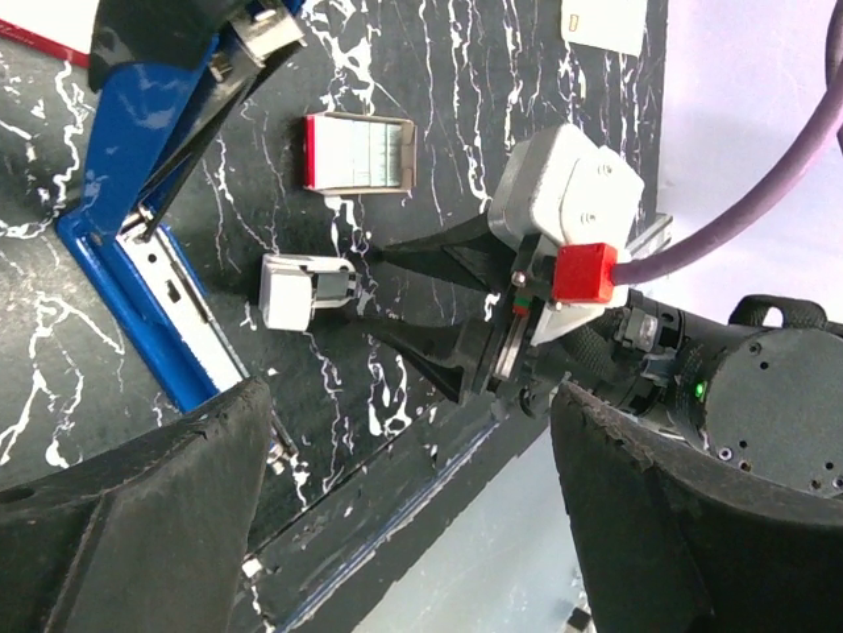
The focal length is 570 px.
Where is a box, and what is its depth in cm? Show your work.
Pixel: (360, 148)
Edges: (360, 115), (360, 194)
Size in the image = 194 − 115 = 79 px
Physical size ≈ 4.2 cm
Distance from the camera = focal length × physical size / size in the image = 570 × 4.2 / 79 = 30.3 cm
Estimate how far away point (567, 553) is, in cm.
73.7
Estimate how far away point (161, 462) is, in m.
0.088
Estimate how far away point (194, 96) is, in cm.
11.9
